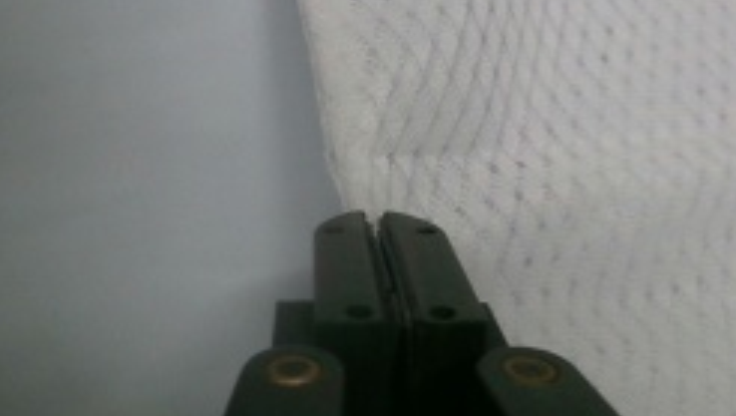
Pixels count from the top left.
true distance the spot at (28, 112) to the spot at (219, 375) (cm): 6.7
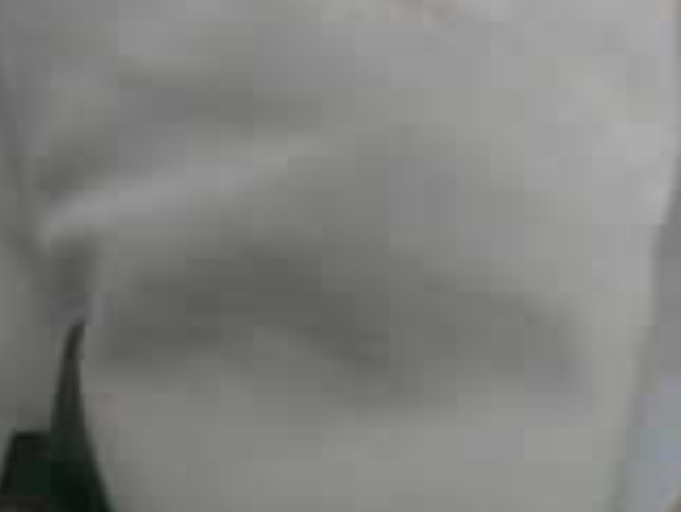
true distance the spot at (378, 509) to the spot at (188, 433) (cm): 1.5
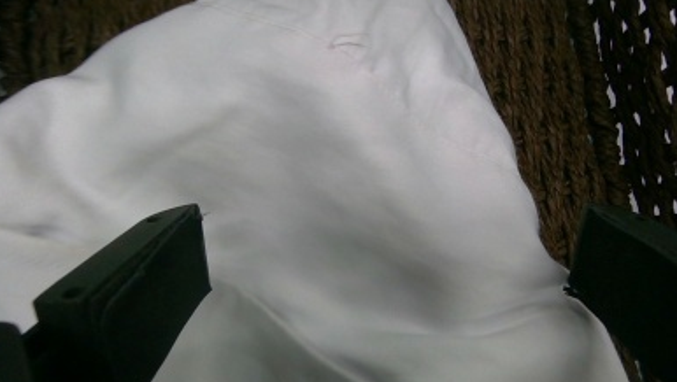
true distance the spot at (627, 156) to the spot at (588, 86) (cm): 3.7
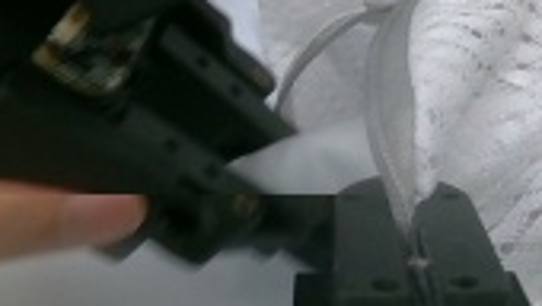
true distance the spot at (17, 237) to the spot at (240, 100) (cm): 6.7
